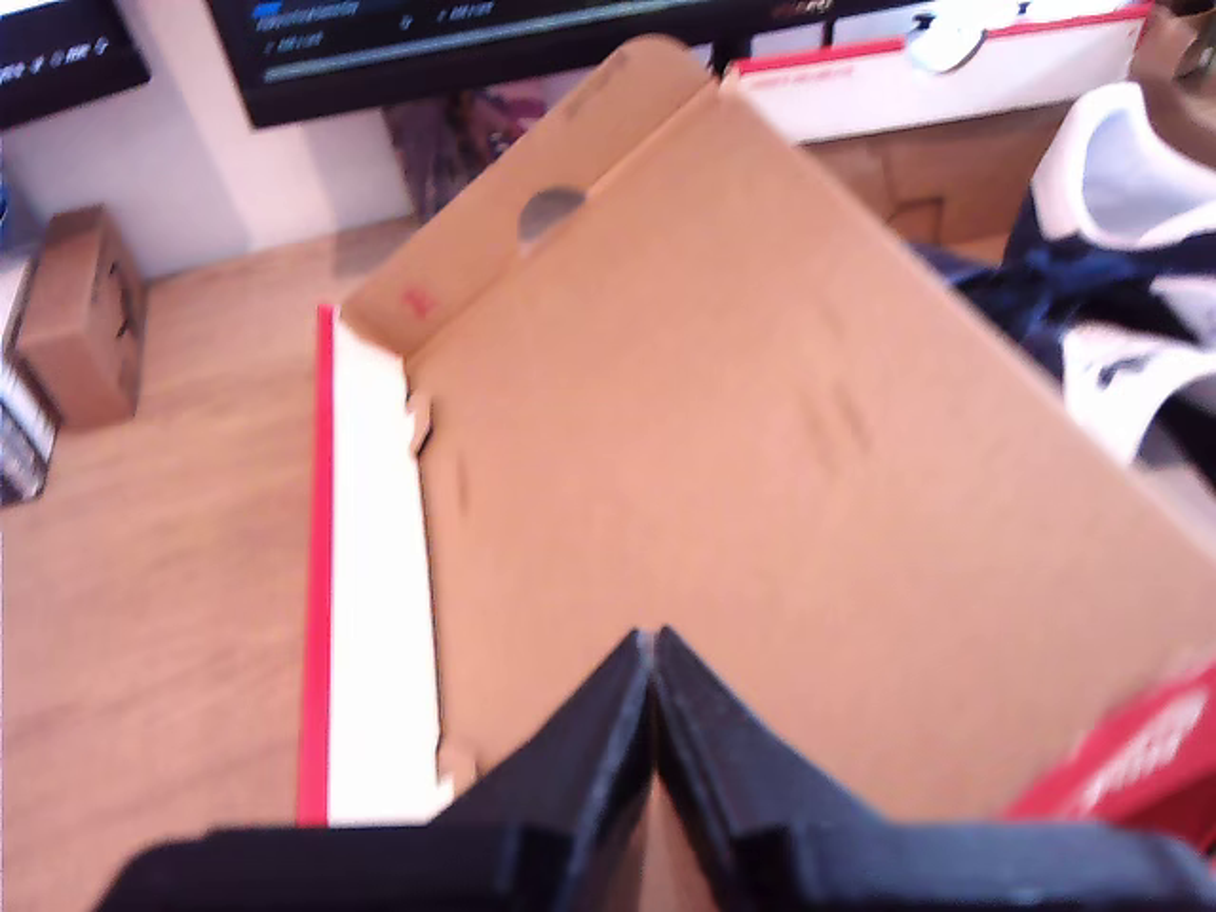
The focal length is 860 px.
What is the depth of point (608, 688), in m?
0.109
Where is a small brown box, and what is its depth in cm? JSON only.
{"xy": [75, 314], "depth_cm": 42.4}
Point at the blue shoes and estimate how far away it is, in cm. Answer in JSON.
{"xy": [1121, 285], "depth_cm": 28.3}
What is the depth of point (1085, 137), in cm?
35.4
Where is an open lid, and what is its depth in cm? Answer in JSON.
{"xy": [760, 436], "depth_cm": 25.5}
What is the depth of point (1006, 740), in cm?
17.1
